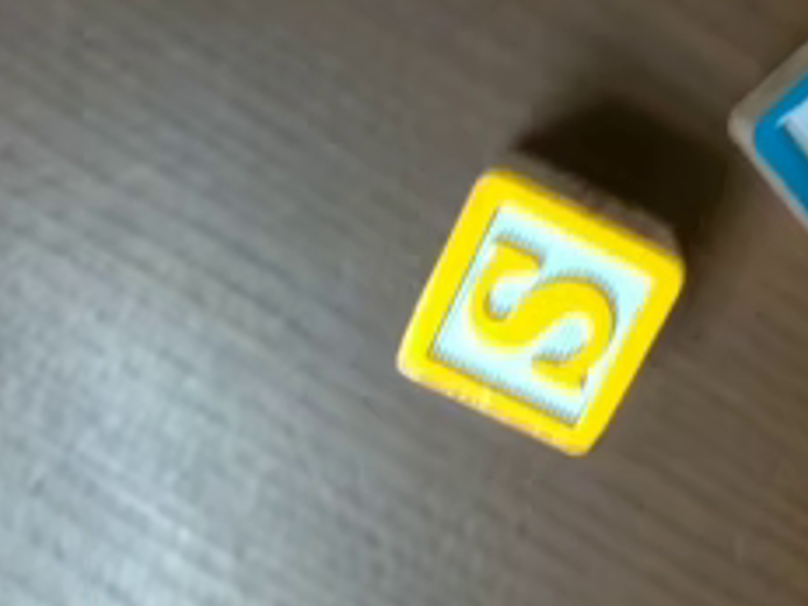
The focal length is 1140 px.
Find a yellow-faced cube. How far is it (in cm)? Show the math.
Pixel: (557, 278)
Edges: (494, 414), (594, 202)
Size in the image = √((594 - 494)² + (414 - 202)²) = 234 px
Real size ≈ 3.1 cm
Distance = focal length · real size / size in the image = 1140 · 3.1 / 234 = 15.1 cm
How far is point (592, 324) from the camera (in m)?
0.149
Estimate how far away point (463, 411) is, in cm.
18.6
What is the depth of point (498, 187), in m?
0.145
